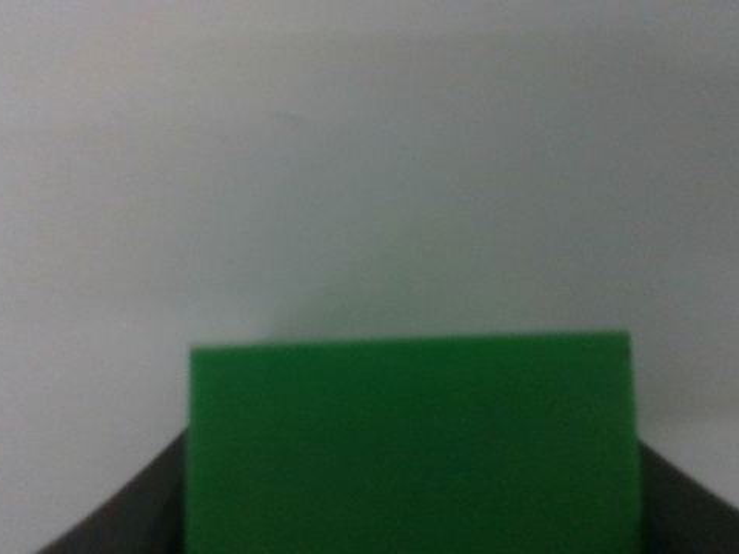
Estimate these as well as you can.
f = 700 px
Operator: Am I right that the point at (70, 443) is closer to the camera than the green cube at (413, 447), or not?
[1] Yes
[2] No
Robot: [2]
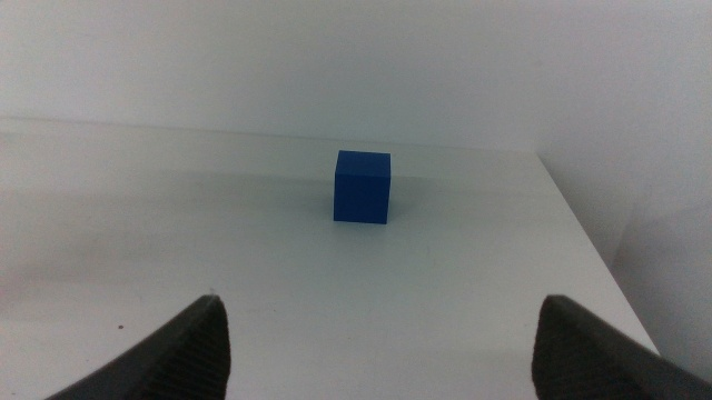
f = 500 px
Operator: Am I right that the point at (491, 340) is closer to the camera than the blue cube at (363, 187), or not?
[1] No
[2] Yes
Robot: [2]
